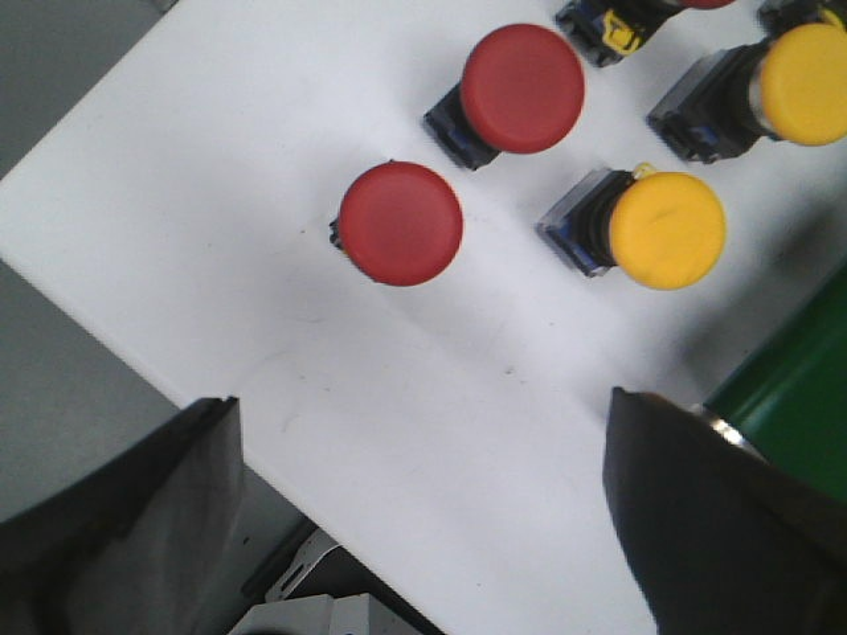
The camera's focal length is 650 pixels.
If the image were rotated 180 degrees in its own plane, which side of the red button near (401, 211) would the yellow button near (666, 225) be on, right or left? -> left
If the yellow button near (666, 225) is going to bump into the red button near (401, 211) by moving sideways, it has to move which way in the picture, left or right? -> left
